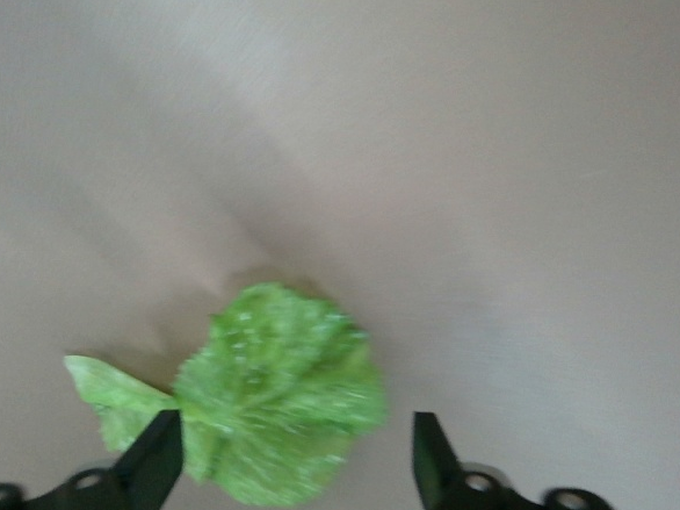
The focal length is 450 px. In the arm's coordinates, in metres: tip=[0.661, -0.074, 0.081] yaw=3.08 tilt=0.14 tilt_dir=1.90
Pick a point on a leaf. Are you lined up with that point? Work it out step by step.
Leaf: at (265, 395)
Going straight down, the gripper lands at: (297, 360)
Offset right in the image ≈ -0.019 m
Offset up in the image ≈ -0.021 m
Image right, in the arm's axes = (cos(yaw), sin(yaw)) = (cos(3.08), sin(3.08)) = (-0.998, 0.062)
Image up, in the arm's axes = (-sin(yaw), cos(yaw)) = (-0.062, -0.998)
Move = offset right × image right + offset up × image up = -0.019 × (-0.998, 0.062) + (-0.021) × (-0.062, -0.998) = (0.020, 0.020) m
New position = tip + move = (0.661, -0.074) + (0.020, 0.020) = (0.681, -0.054) m
Length of the move = √(0.020² + 0.020²) = 0.028 m
Lined up (within 0.02 m)? 0.028 ≥ 0.02, so no
